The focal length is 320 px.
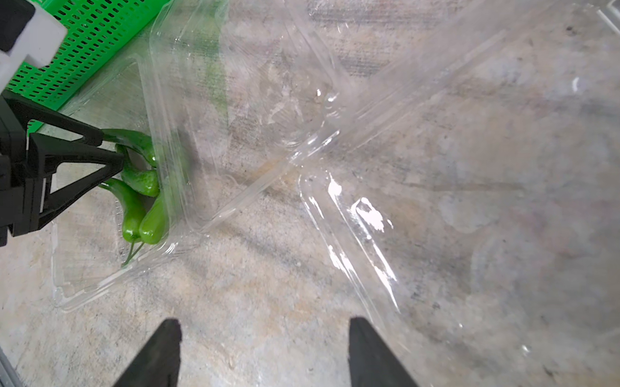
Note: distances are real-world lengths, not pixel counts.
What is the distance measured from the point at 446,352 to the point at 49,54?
276 mm

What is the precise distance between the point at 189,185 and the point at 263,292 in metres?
0.109

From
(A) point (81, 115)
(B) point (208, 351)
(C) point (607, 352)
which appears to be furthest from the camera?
(A) point (81, 115)

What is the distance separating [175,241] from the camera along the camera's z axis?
0.867 ft

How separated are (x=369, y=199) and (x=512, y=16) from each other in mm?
134

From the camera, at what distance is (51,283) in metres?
0.313

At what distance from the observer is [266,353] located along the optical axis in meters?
0.222

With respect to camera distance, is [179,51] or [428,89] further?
[179,51]

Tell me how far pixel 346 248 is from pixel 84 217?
27.9 centimetres

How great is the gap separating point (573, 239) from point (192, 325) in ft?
0.782

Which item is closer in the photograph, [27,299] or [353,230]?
[353,230]

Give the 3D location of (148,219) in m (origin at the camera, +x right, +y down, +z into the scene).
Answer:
(-0.126, 0.019, 0.235)

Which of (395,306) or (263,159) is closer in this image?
(395,306)

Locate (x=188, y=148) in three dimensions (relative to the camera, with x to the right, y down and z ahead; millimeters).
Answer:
(-112, -38, 277)

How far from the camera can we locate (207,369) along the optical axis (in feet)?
0.769

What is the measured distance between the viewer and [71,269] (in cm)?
30.6

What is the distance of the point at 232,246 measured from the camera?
0.244 meters

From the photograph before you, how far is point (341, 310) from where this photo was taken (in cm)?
21.0

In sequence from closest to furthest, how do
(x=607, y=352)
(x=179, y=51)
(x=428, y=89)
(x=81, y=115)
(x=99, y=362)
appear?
(x=607, y=352), (x=428, y=89), (x=99, y=362), (x=179, y=51), (x=81, y=115)

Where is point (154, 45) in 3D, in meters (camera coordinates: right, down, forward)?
(-0.174, -0.155, 0.324)

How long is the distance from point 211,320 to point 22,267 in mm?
280

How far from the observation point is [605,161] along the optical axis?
18.0cm

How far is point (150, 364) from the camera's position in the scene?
0.074 meters
